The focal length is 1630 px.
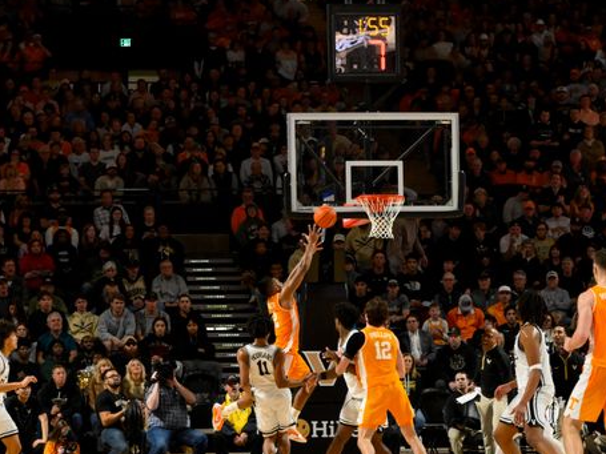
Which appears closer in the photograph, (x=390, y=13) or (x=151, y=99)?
(x=390, y=13)

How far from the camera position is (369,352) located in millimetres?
14962

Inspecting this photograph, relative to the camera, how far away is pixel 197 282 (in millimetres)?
23358

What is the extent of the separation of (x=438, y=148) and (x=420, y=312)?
2166 mm

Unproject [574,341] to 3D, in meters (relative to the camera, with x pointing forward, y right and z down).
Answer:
(12.28, 2.06, 0.87)

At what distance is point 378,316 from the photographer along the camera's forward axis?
15.1 metres

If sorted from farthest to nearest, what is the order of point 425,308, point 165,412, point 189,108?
point 189,108
point 425,308
point 165,412

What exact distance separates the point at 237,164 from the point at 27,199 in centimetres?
336

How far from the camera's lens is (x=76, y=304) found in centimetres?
2032

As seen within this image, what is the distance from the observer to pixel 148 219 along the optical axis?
22356mm

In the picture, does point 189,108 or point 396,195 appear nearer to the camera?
point 396,195

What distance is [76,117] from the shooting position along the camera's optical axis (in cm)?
2469

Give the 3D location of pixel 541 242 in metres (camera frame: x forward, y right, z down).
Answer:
(22.78, 3.35, 0.22)

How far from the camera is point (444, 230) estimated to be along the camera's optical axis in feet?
75.7

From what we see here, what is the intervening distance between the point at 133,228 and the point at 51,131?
292cm

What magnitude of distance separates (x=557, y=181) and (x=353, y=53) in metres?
6.68

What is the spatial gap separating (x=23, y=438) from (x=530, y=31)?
1396 centimetres

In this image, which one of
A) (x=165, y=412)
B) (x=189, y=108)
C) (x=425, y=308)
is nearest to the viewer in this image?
(x=165, y=412)

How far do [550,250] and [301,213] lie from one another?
565 cm

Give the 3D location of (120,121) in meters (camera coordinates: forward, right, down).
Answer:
(24.77, -2.75, -1.59)

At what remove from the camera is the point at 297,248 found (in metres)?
21.8

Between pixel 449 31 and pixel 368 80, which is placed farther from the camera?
pixel 449 31

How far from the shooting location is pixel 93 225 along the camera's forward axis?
22374 mm
